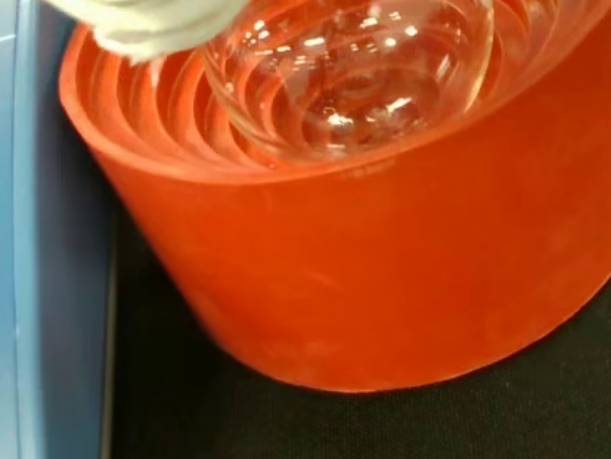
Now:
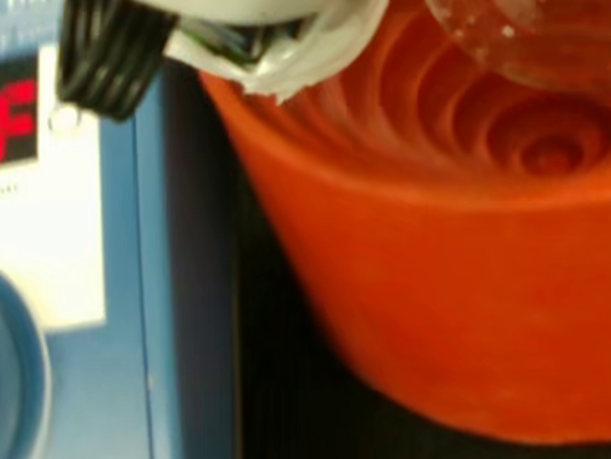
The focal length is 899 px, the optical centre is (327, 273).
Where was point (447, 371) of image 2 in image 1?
[270, 326]
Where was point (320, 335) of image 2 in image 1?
[192, 314]
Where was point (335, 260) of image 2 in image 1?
[169, 236]
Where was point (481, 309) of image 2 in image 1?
[274, 266]
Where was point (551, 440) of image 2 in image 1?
[367, 386]
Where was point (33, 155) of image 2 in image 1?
out of view
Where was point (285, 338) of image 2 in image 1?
[170, 321]
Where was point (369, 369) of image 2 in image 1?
[222, 335]
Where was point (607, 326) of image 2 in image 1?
[371, 277]
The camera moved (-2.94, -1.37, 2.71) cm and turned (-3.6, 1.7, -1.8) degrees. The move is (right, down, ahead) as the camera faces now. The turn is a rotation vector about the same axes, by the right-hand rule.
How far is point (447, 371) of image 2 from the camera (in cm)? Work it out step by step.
Same point in image 1: (270, 326)
Lens distortion: small
With the camera's turn undone = (270, 326) rotated by (3.6, -1.7, 1.8) degrees = (243, 267)
Parallax in x = 243 - 447 = -204 px
Pixels from centre = 243 - 327 = -84 px
Depth = (focal length × move right - pixels from centre × move ahead) / parallax = (899 × (-2.94) - (-84) × 2.71) / (-204) = (-2643.06 - (-227.64)) / (-204) = -2415.42 / (-204) = 11.8 cm
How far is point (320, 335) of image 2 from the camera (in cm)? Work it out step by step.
Same point in image 1: (192, 314)
Lens distortion: small
With the camera's turn undone = (192, 314) rotated by (3.6, -1.7, 1.8) degrees = (164, 253)
Parallax in x = 164 - 320 = -156 px
Pixels from centre = 164 - 327 = -163 px
Depth = (focal length × move right - pixels from centre × move ahead) / parallax = (899 × (-2.94) - (-163) × 2.71) / (-156) = (-2643.06 - (-441.73)) / (-156) = -2201.33 / (-156) = 14.1 cm
